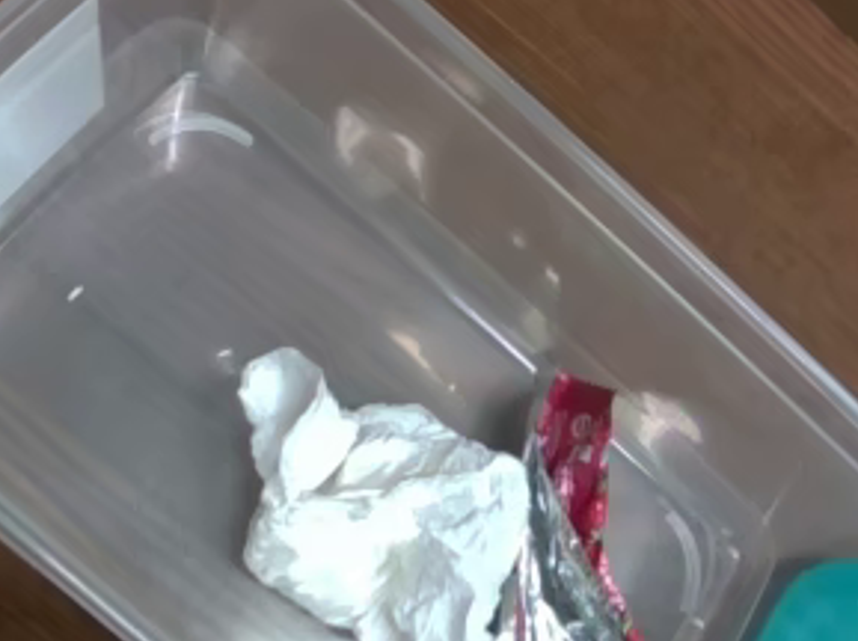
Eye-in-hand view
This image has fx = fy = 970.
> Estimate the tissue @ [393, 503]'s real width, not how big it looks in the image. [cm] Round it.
9 cm
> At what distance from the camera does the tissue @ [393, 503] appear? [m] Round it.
0.32 m
